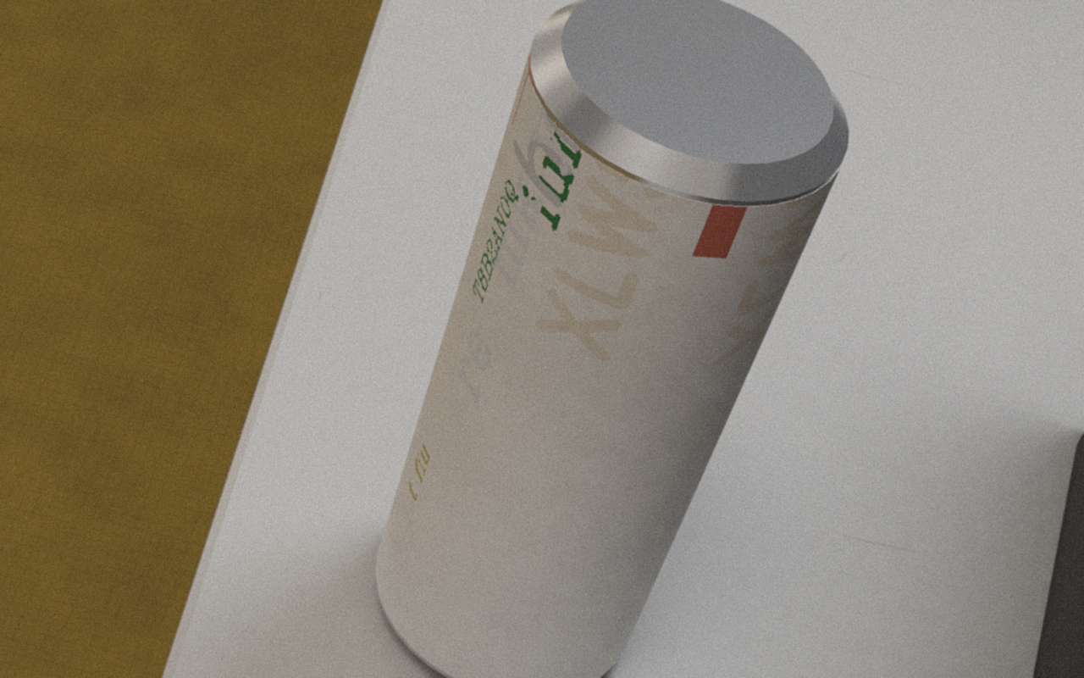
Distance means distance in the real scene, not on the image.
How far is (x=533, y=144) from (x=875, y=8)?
0.321 m

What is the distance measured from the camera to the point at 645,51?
32.5 cm

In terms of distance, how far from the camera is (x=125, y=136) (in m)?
1.797

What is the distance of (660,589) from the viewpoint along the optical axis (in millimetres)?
426

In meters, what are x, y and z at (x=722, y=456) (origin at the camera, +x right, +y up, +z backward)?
(0.040, -0.026, -0.460)

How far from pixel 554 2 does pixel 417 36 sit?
4.8 cm

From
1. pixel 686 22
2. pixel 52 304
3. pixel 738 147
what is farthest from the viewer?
pixel 52 304

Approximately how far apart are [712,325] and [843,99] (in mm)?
263

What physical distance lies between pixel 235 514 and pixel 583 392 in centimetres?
10.5

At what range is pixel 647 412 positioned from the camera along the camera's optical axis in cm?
34.0

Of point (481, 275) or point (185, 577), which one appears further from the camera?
point (185, 577)

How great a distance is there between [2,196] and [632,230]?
4.815ft

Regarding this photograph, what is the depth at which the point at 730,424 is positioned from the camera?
0.468m

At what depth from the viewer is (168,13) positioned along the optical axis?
1941mm

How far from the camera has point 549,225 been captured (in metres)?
0.322

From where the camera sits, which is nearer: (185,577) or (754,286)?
(754,286)

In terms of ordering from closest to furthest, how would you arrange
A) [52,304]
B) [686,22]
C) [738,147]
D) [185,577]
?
[738,147] → [686,22] → [185,577] → [52,304]

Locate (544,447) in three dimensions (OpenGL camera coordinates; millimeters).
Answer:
(0, -18, -347)

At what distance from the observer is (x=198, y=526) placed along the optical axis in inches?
59.15

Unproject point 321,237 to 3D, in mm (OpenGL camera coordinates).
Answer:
(-51, 24, -479)

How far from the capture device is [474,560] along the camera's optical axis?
14.56 inches

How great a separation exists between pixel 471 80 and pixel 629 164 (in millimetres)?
236

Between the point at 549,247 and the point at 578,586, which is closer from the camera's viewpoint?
the point at 549,247
